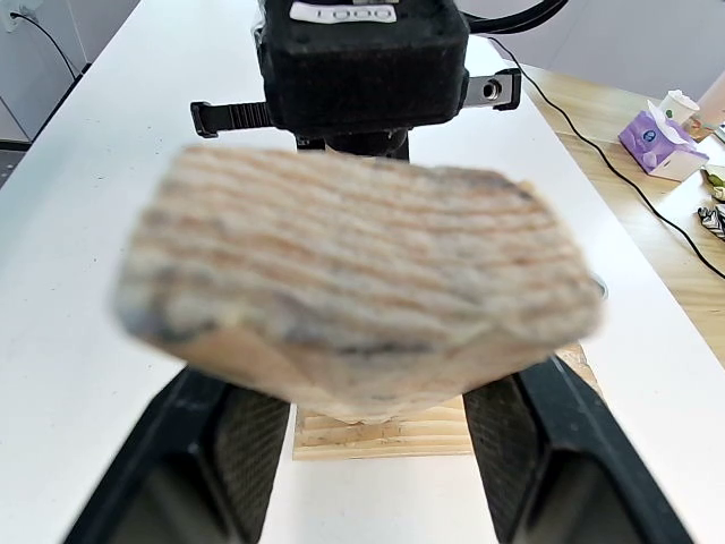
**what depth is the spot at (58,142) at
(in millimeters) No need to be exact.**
Roughly 339 millimetres.

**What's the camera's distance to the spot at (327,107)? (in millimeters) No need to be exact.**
Roughly 99 millimetres.

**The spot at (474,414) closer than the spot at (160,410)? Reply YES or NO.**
NO.

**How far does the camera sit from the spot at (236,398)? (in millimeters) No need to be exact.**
Roughly 62 millimetres.

